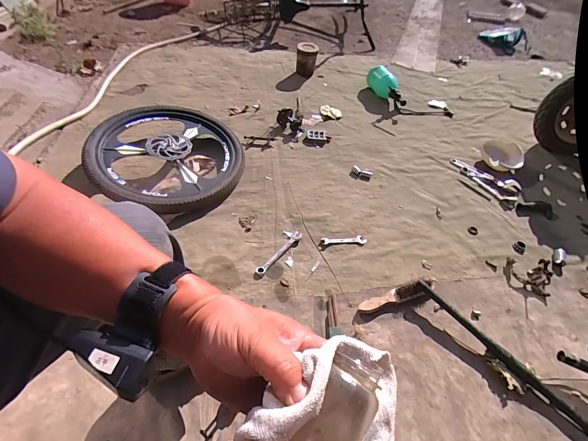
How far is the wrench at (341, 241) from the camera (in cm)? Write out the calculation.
Edge pixels: (320, 240), (367, 240)
True span parallel to the image plane ~ 16.0 cm
Apparent span = 367 - 320 = 47 px
Focal length ~ 290 px
Depth = focal length * true span / apparent span = 290 * 16.0 / 47 = 98.7 cm
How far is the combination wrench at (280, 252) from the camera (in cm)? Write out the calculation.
Edge pixels: (254, 273), (298, 231)
True span parallel to the image plane ~ 19.2 cm
Apparent span = sqrt((298 - 254)**2 + (273 - 231)**2) = 61 px
Depth = focal length * true span / apparent span = 290 * 19.2 / 61 = 91.3 cm
